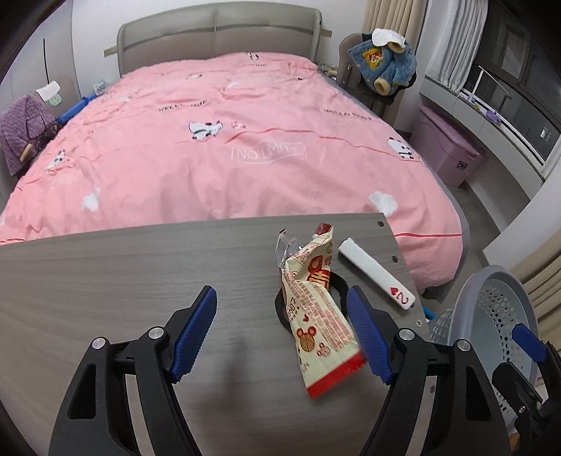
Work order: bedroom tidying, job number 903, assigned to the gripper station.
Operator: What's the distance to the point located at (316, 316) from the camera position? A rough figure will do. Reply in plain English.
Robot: Measured from the camera, the point located at (316, 316) is 12 cm away.
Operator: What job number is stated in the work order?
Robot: Job number 903
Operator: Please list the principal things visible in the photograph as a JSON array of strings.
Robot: ["bed", "headboard", "patterned pink and cream object", "white stick-like object", "round dark object", "black gripper", "light grey round container", "mauve bin", "curtains", "window"]
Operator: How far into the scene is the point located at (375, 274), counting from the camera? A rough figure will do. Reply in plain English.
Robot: The point located at (375, 274) is at a depth of 17 cm.
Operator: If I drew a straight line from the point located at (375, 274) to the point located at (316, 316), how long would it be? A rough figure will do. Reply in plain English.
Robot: The point located at (375, 274) and the point located at (316, 316) sit about 9 cm from each other.
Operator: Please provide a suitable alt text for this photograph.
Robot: A black two-fingered gripper is positioned over a grey surface bearing a few small objects, with a made bed in the background.
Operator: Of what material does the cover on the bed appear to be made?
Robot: The cover on the bed appears to be made of fabric.
